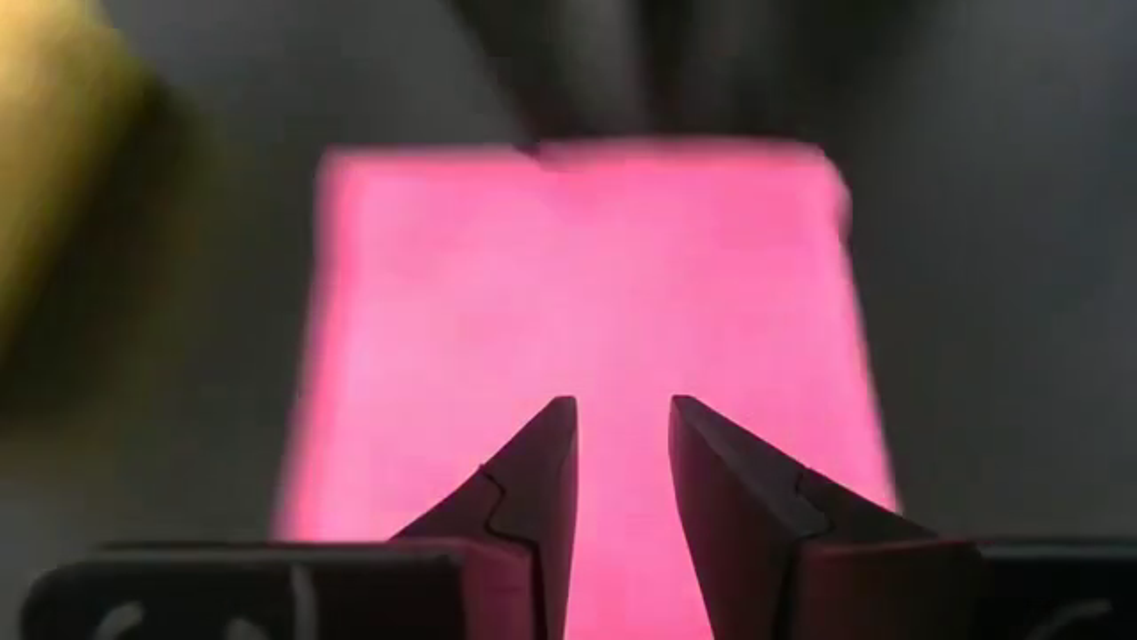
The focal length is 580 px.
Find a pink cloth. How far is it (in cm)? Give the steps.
Position in the image: (613, 274)
Edge pixels: (306, 390), (869, 390)
Span in the image = 869 - 306 = 563 px
True span ≈ 17.7 cm
Depth = focal length × true span / span in the image = 580 × 17.7 / 563 = 18.2 cm
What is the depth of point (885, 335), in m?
0.179
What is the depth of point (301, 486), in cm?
17.6
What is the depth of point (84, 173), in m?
0.226
